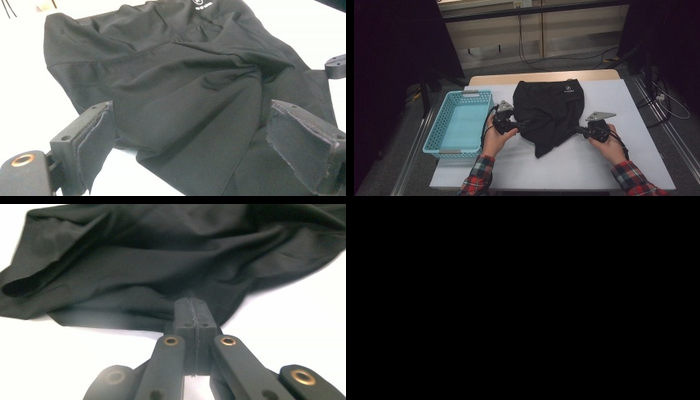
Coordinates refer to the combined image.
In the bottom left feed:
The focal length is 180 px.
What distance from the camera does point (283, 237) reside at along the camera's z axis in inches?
6.29

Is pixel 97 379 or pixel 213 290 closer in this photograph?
pixel 97 379

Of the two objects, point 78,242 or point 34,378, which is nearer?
point 34,378

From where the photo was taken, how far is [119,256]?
0.524ft

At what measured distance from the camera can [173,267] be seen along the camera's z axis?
137 millimetres

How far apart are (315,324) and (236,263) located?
71 mm

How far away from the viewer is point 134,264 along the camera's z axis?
0.493 ft

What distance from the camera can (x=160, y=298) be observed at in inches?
5.09

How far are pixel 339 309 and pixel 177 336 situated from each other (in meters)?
0.131

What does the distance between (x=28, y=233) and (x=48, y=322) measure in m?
0.130

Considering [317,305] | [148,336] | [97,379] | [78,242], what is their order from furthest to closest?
1. [78,242]
2. [317,305]
3. [148,336]
4. [97,379]

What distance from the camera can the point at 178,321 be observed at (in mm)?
81

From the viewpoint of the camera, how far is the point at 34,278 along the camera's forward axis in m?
0.154

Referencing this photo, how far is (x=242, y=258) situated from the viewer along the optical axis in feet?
0.479

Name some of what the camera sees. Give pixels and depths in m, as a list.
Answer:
- cloth (163, 256): 0.149 m

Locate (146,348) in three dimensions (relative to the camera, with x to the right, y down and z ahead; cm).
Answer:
(-1.6, 2.8, 10.8)

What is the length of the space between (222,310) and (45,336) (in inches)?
5.15

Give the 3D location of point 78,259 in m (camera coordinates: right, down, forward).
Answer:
(-0.087, -0.039, 0.164)
